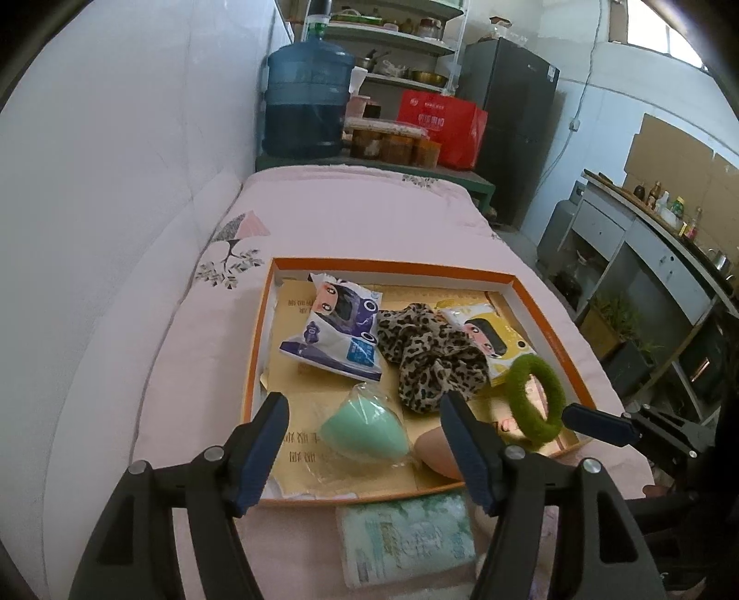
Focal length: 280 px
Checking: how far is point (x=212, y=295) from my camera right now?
Approx. 27.4 cm
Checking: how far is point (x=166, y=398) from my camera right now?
Approx. 18.4 cm
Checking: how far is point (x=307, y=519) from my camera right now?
Approx. 14.4 cm
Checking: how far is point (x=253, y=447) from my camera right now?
Approx. 7.8 cm
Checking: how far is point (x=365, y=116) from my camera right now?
Approx. 143.1 cm
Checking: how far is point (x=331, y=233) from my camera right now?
Approx. 39.7 cm
